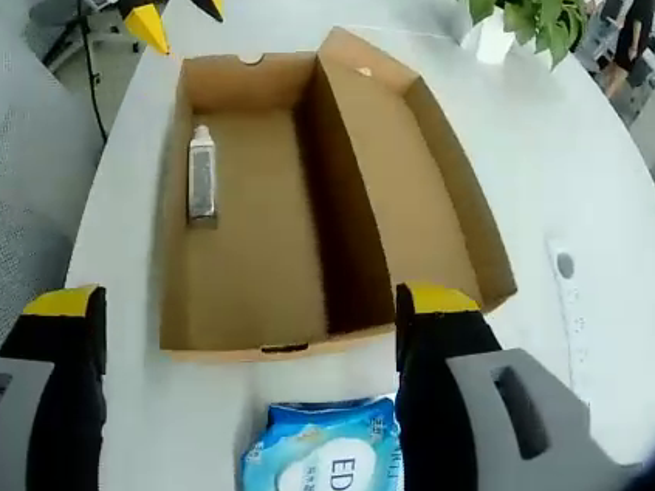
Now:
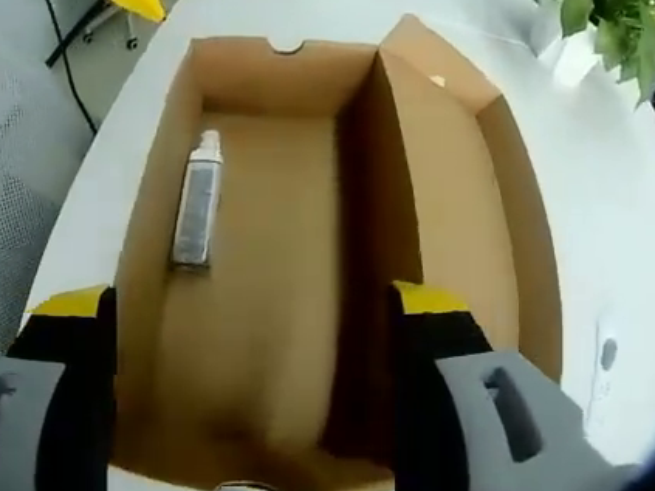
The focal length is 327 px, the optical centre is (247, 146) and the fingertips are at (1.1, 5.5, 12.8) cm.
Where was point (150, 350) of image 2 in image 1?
[182, 280]
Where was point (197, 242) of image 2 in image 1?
[206, 200]
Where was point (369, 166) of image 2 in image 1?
[321, 137]
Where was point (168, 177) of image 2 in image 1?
[178, 160]
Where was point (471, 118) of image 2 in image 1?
[399, 98]
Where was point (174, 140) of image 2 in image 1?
[182, 129]
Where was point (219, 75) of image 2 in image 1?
[205, 84]
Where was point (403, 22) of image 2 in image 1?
[332, 33]
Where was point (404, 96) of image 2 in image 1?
[341, 90]
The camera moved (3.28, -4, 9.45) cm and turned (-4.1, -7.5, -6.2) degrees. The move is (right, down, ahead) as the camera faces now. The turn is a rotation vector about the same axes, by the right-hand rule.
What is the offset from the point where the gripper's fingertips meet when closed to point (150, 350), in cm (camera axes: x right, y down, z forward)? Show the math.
Match in image 1: (182, 280)
Lens distortion: too large to triangulate
Depth ≈ 18.2 cm
Right of the camera ≈ -6.5 cm
Down from the camera ≈ 13.8 cm
Offset = (right, down, depth) - fingertips = (-6.5, 13.8, 18.2) - (1.1, 5.5, 12.8) = (-7.6, 8.3, 5.4) cm
Between the fingers? no
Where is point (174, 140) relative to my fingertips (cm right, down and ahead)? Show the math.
Match in image 1: (182, 129)
Lens distortion: small
With the camera's turn undone = (182, 129) rotated by (4.1, 7.5, 6.2) degrees = (229, 101)
Parallax in x = 229 - 174 = 55 px
Pixels from centre = 229 - 247 = -18 px
Depth = (focal length · move right - pixels from centre · move ahead) / parallax = (327 · 3.28 - (-18) · 9.45) / 55 = (1072.56 - (-170.1)) / 55 = 1242.66 / 55 = 22.6 cm
Right of the camera = (x - centre x) · depth / focal length = (174 - 247) · 22.6 / 327 = -5.0 cm
Down from the camera = (y - centre y) · depth / focal length = (140 - 146) · 22.6 / 327 = -0.4 cm
Offset = (right, down, depth) - fingertips = (-5.0, -0.4, 22.6) - (1.1, 5.5, 12.8) = (-6.1, -5.9, 9.8) cm
Between the fingers? no
